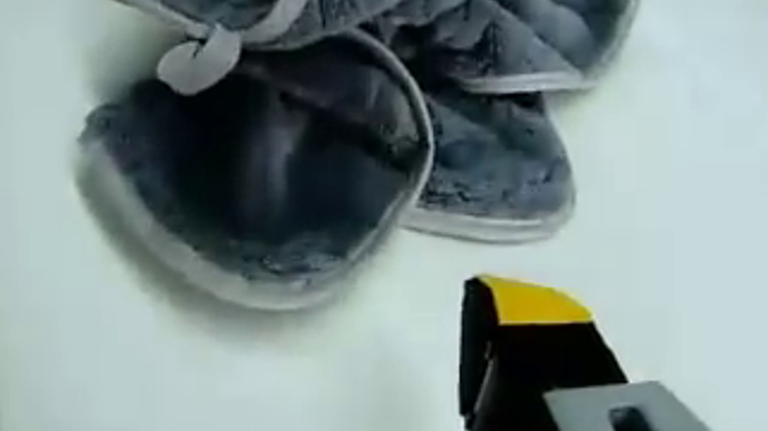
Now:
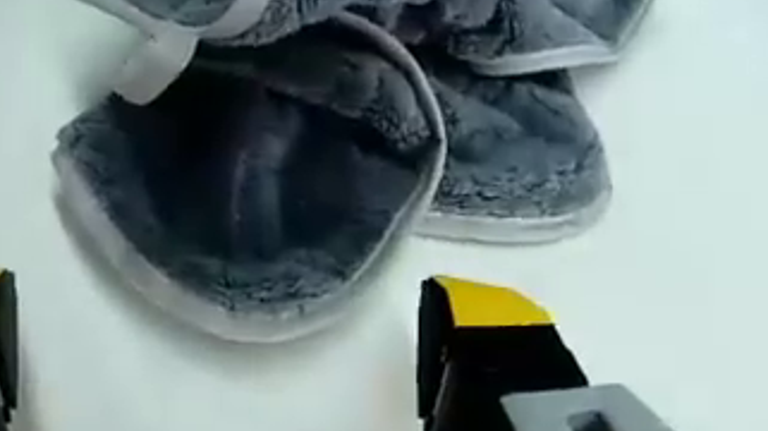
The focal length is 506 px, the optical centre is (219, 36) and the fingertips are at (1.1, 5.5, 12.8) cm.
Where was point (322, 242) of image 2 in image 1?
[325, 227]
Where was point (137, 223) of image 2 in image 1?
[161, 202]
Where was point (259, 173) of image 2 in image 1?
[271, 165]
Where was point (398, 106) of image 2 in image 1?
[394, 114]
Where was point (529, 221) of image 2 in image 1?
[502, 222]
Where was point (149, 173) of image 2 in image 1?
[172, 159]
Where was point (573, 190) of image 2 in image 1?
[541, 198]
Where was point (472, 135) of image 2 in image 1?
[454, 144]
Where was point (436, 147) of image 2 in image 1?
[425, 151]
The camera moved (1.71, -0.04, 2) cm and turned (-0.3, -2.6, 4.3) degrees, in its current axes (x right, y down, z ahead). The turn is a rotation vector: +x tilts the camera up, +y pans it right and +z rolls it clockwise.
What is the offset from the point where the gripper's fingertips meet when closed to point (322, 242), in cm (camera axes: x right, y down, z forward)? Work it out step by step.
In image 1: (325, 227)
Lens distortion: significant, but it mostly cancels in the depth
Corrected for the turn = (325, 227) rotated by (0.3, 2.6, -4.3) degrees = (363, 217)
Parallax in x = 363 - 322 = 41 px
Pixels from centre = 363 - 219 = 144 px
Depth = (focal length * move right - pixels from centre * move ahead) / parallax = (506 * 1.71 - 144 * 2) / 41 = (865.26 - 288) / 41 = 577.26 / 41 = 14.1 cm
Right of the camera: about 3.1 cm
Down from the camera: about 6.2 cm
Offset = (right, down, depth) - fingertips = (3.1, 6.2, 14.1) - (1.1, 5.5, 12.8) = (2.0, 0.7, 1.3) cm
Is that point where the fingertips would close? maybe
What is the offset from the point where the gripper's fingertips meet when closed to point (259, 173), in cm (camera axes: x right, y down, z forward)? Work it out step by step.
In image 1: (271, 165)
Lens distortion: small
Corrected for the turn = (271, 165) rotated by (0.3, 2.6, -4.3) degrees = (304, 158)
Parallax in x = 304 - 259 = 45 px
Pixels from centre = 304 - 219 = 85 px
Depth = (focal length * move right - pixels from centre * move ahead) / parallax = (506 * 1.71 - 85 * 2) / 45 = (865.26 - 170) / 45 = 695.26 / 45 = 15.5 cm
Right of the camera = (x - centre x) * depth / focal length = (259 - 219) * 15.5 / 506 = 1.2 cm
Down from the camera = (y - centre y) * depth / focal length = (173 - 36) * 15.5 / 506 = 4.2 cm
Offset = (right, down, depth) - fingertips = (1.2, 4.2, 15.5) - (1.1, 5.5, 12.8) = (0.1, -1.3, 2.7) cm
Is that point where the fingertips would close? no
